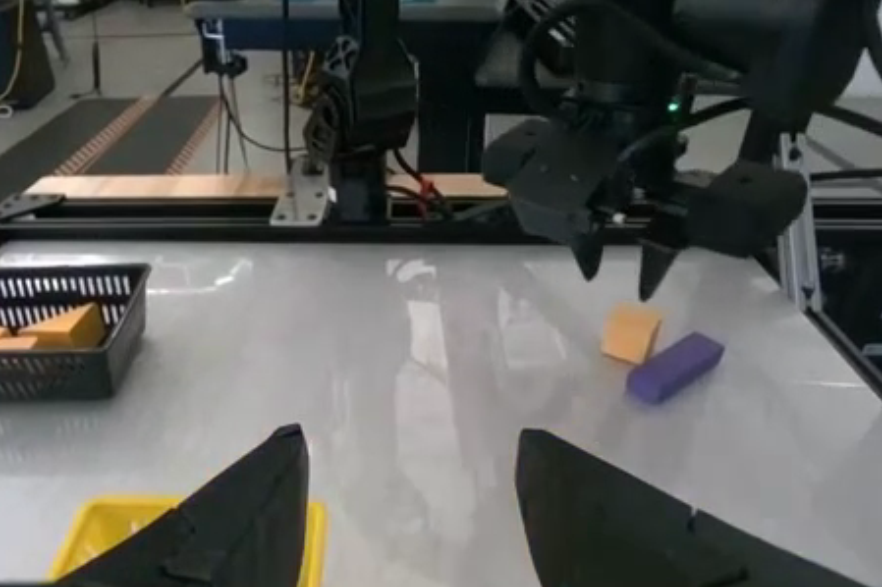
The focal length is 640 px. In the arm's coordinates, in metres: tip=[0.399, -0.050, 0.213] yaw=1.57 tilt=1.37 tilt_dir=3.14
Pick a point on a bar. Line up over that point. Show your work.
Bar: at (674, 368)
Going straight down, the gripper lands: below the image
Offset right in the image ~ 0.218 m
Offset up in the image ~ 0.297 m
Image right, in the arm's axes = (cos(yaw), sin(yaw)) = (cos(1.57), sin(1.57)) = (0.001, 1.000)
Image up, in the arm's axes = (-sin(yaw), cos(yaw)) = (-1.000, 0.001)
Move = offset right * image right + offset up * image up = 0.218 * (0.001, 1.000) + 0.297 * (-1.000, 0.001) = (-0.297, 0.218) m
Target = tip + move = (0.399, -0.050) + (-0.297, 0.218) = (0.102, 0.168) m
Distance to move = sqrt((-0.297)**2 + 0.218**2) = 0.368 m
Lined up before the move (within 0.02 m)? 0.368 >= 0.02, so no
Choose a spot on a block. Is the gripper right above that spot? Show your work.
Block: at (627, 336)
Going straight down, the gripper lands: below the image
Offset right in the image ~ 0.194 m
Offset up in the image ~ 0.328 m
Image right, in the arm's axes = (cos(yaw), sin(yaw)) = (cos(1.57), sin(1.57)) = (0.001, 1.000)
Image up, in the arm's axes = (-sin(yaw), cos(yaw)) = (-1.000, 0.001)
Move = offset right * image right + offset up * image up = 0.194 * (0.001, 1.000) + 0.328 * (-1.000, 0.001) = (-0.328, 0.194) m
Target = tip + move = (0.399, -0.050) + (-0.328, 0.194) = (0.071, 0.144) m
Distance to move = sqrt((-0.328)**2 + 0.194**2) = 0.381 m
Lined up (within 0.02 m)? 0.381 >= 0.02, so no
